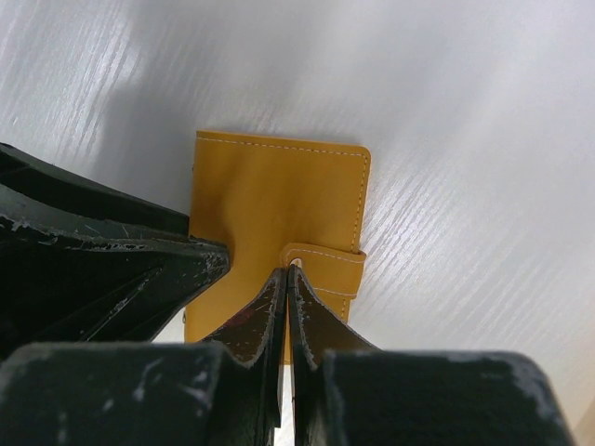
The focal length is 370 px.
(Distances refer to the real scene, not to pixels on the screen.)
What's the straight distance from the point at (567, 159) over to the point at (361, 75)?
9.9 centimeters
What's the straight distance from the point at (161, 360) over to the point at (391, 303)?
16.2 centimeters
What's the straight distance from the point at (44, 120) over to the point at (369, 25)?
15.0 centimeters
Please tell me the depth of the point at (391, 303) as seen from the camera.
18.1 centimeters
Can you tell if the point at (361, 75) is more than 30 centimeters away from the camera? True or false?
false
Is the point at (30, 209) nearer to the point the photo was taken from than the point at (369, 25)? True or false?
true
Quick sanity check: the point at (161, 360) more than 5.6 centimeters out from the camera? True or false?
false
